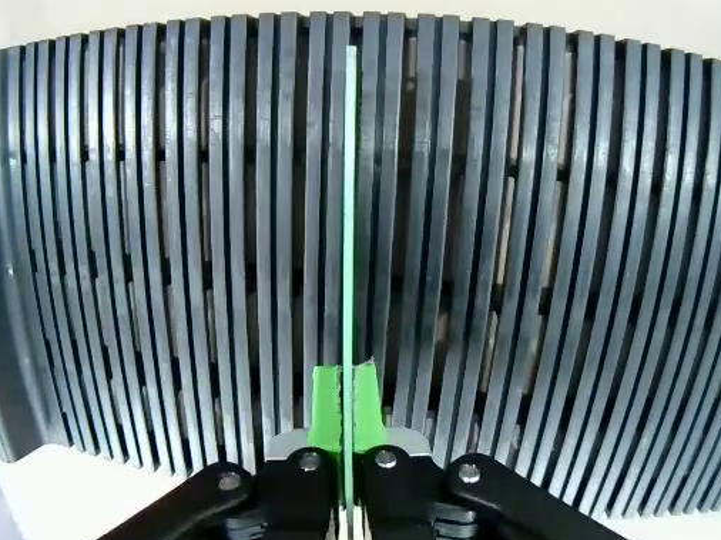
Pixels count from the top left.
<question>Compared to the spot at pixel column 305, row 458, how much farther from the lens is the spot at pixel column 130, row 26?
[A] 4.8 cm [B] 3.4 cm</question>
<answer>B</answer>
<question>What's the z-distance of the spot at pixel column 418, row 175 from the camera?
[A] 15.0 cm [B] 7.6 cm [C] 29.7 cm [D] 3.8 cm</question>
<answer>A</answer>
<question>is the spot at pixel column 717, row 116 more distant from the lens than the spot at pixel column 450, row 439
[A] No [B] Yes</question>
<answer>A</answer>
<question>What's the distance from my viewpoint to the spot at pixel column 47, row 49?
[A] 15.0 cm [B] 60.9 cm [C] 30.2 cm</question>
<answer>A</answer>
<question>From this vantage point, how far off is the spot at pixel column 181, row 17?
[A] 16.5 cm [B] 25.7 cm</question>
<answer>A</answer>
<question>Can you measure the spot at pixel column 181, row 17 to the spot at pixel column 130, row 26?
[A] 2.6 cm [B] 5.6 cm</question>
<answer>A</answer>
